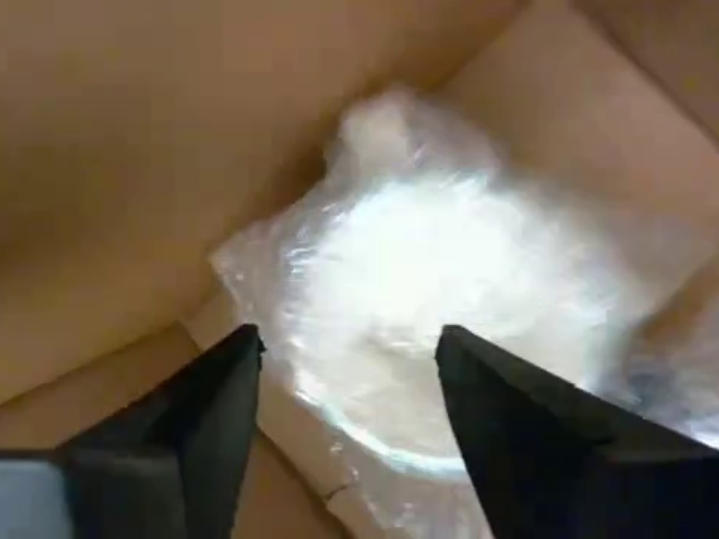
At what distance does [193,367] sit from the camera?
0.259ft

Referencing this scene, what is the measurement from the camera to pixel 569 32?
220 mm

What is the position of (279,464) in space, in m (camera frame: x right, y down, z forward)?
(-0.044, 0.108, 0.263)

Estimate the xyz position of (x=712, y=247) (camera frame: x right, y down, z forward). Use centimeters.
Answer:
(15.4, -1.0, 22.5)

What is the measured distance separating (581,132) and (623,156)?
0.069 feet

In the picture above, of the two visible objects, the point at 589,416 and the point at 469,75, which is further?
the point at 469,75

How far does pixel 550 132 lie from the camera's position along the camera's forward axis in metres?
0.227

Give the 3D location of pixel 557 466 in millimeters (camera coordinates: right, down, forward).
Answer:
(26, 26, 66)

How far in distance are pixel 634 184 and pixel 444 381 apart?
0.171 m

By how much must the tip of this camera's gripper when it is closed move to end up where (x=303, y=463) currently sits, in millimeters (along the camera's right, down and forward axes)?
(-33, 89, 157)

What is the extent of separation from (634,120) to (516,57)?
5.8cm

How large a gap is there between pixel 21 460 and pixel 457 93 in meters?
0.229

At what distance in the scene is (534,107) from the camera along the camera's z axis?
22.6 cm

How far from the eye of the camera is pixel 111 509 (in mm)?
40

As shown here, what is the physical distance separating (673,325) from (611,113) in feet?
0.326

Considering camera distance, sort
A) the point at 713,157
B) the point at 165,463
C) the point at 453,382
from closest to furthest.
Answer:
the point at 165,463, the point at 453,382, the point at 713,157

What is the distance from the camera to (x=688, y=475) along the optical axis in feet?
0.155

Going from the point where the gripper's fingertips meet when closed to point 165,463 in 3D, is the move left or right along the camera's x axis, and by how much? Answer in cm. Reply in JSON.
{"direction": "left", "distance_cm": 2.3}

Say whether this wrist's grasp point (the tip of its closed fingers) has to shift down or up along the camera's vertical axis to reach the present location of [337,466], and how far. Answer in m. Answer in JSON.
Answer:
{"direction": "down", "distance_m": 0.089}

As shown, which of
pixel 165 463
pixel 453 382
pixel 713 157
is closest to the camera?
pixel 165 463

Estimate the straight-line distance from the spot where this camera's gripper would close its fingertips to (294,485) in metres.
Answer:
0.187

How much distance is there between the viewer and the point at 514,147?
230 mm

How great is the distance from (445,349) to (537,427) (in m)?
0.034

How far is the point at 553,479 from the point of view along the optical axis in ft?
0.221

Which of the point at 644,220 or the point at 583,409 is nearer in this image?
the point at 583,409

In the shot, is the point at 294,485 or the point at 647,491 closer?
the point at 647,491

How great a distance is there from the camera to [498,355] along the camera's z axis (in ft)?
0.298
